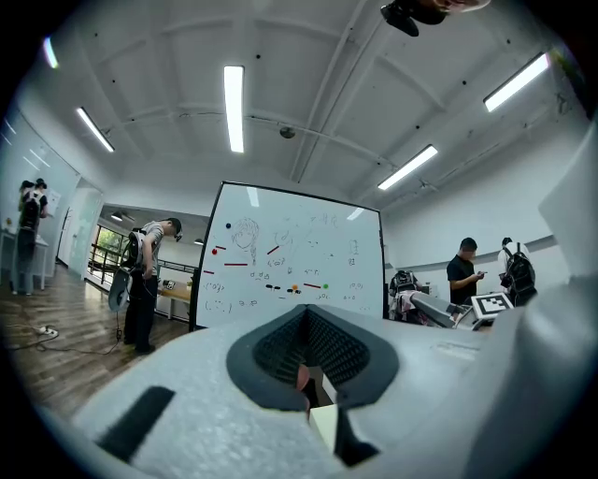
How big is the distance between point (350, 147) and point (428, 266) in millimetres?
3324

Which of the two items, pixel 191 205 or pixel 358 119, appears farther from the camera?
pixel 191 205

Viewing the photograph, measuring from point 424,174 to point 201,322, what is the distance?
4.11m

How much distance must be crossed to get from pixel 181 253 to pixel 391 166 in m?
7.67

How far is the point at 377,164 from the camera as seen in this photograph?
8.810ft

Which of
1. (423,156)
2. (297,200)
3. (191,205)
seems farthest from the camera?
(191,205)

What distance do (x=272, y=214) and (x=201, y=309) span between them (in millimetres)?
706

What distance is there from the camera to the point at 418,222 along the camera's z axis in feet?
9.98

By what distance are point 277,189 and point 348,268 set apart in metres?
0.73

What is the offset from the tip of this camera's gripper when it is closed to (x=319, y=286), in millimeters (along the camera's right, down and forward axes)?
(94, 250, 718)

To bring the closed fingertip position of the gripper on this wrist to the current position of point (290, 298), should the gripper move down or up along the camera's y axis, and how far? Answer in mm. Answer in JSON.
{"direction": "down", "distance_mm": 303}

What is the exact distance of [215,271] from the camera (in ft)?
2.34

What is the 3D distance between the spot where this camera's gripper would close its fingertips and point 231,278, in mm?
760

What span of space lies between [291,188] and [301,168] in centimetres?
54.7

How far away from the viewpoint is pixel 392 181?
2.28 metres

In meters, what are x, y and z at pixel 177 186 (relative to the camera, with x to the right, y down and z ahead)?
(-2.973, -1.209, 2.611)

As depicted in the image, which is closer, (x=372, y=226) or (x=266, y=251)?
(x=266, y=251)

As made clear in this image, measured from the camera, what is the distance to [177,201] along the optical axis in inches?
100.81

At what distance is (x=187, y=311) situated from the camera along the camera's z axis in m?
2.03

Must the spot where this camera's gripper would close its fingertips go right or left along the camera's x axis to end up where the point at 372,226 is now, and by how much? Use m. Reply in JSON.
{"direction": "right", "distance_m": 0.547}

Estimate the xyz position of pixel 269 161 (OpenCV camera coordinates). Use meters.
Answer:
(-0.780, -1.806, 3.070)

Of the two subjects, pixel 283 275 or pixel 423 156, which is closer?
pixel 283 275

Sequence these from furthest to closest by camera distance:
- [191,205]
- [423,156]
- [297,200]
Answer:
1. [191,205]
2. [423,156]
3. [297,200]

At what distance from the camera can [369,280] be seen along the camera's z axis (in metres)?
0.92

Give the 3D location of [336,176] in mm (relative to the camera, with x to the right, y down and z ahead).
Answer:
(862, -1521, 3304)

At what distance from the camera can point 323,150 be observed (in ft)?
8.04

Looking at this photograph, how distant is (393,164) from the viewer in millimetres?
2175
